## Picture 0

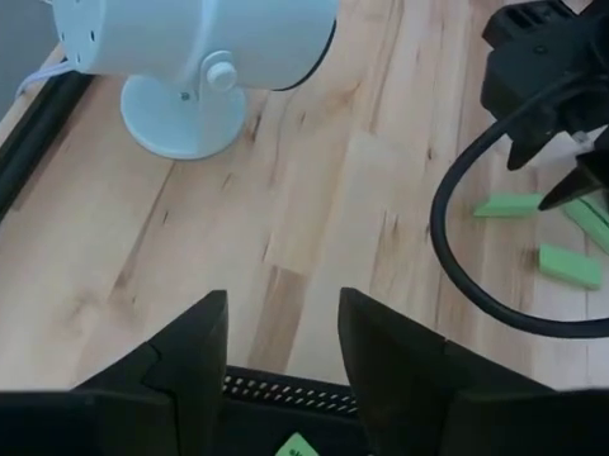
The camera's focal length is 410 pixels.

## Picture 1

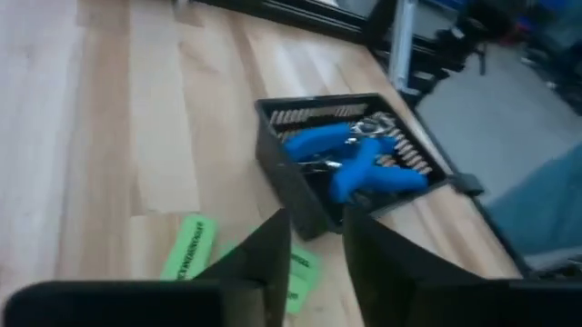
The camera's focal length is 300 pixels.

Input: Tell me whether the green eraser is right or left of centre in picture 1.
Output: left
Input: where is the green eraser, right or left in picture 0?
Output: right
